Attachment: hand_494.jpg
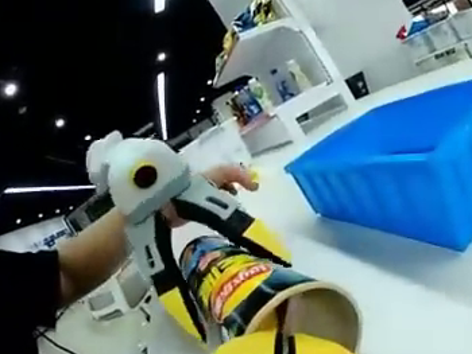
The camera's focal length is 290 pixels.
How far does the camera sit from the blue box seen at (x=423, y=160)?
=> 13.0 cm
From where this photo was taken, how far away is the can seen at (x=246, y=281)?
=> 13.3 cm
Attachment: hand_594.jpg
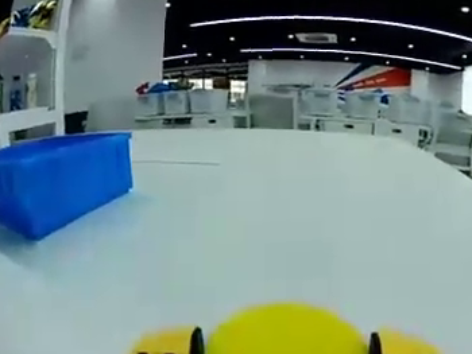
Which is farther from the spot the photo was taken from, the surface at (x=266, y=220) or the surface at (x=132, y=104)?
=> The surface at (x=132, y=104)
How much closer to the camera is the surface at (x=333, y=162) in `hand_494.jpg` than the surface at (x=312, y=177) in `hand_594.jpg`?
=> 16.5 cm
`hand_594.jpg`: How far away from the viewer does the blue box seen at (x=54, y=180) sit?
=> 22.9 cm
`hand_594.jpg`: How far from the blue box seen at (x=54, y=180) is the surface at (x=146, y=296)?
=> 15.5 cm
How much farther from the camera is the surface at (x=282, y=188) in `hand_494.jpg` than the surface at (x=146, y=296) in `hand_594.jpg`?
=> 42.5 cm
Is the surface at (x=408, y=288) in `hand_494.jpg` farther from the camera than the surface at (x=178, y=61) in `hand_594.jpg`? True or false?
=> False
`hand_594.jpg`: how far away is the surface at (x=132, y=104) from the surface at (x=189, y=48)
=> 334.2 cm
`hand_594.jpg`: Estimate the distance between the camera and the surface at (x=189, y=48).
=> 566.8 cm
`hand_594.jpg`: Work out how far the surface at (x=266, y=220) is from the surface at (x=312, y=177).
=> 16.3 cm
